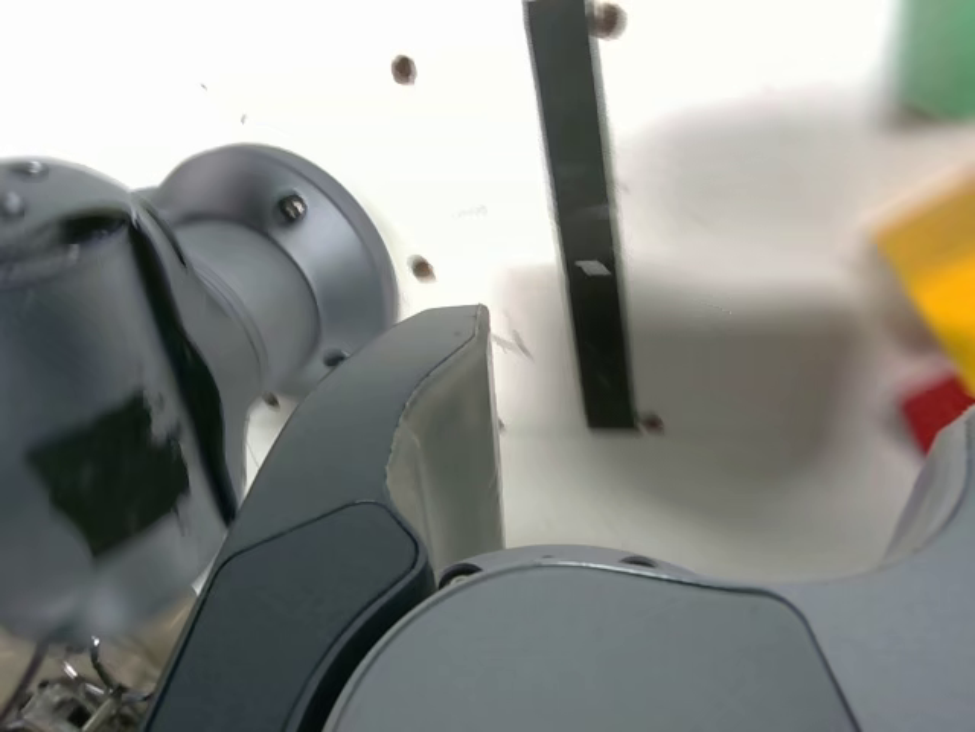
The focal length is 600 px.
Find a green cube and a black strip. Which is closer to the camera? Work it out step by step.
Green cube: at (937, 54), depth ≈ 14.6 cm
Black strip: at (587, 229), depth ≈ 19.5 cm
Comparison: 14.6 < 19.5
Closer to the camera: green cube
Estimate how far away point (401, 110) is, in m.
0.193
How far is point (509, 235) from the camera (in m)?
0.204
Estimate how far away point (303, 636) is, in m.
0.061
